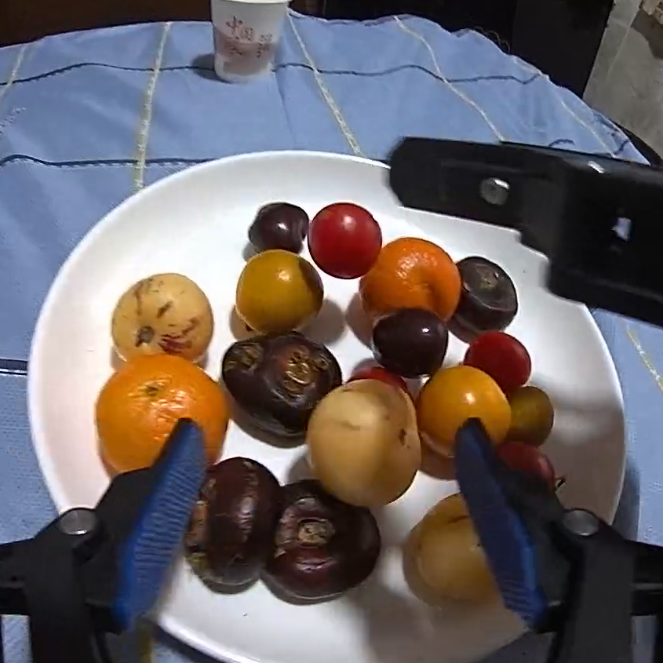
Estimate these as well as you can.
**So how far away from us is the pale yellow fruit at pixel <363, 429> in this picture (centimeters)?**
14.1 cm

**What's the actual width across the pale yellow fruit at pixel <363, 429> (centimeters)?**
3.4 cm

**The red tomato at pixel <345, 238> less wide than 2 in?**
yes

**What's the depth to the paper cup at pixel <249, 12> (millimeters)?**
340 mm

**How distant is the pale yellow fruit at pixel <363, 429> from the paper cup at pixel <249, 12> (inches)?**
13.8 in

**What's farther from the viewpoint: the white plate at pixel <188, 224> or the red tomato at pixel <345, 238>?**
the white plate

